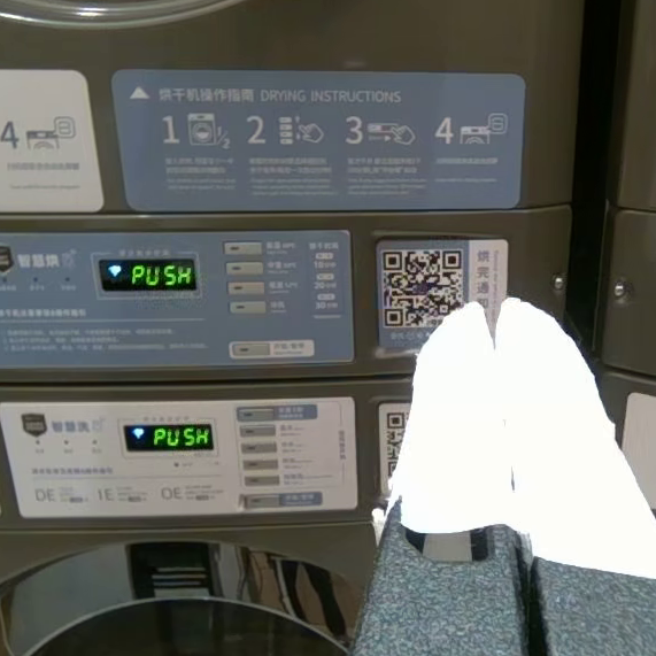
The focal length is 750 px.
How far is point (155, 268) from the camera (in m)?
0.558
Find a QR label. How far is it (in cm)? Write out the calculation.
Pixel: (421, 270)
Endpoints: (383, 288), (464, 288)
Apparent span = 464 - 383 = 81 px
Real span ≈ 6.3 cm
Distance = focal length * real span / apparent span = 750 * 6.3 / 81 = 58.3 cm
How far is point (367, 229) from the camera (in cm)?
56.0
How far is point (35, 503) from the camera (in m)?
0.624
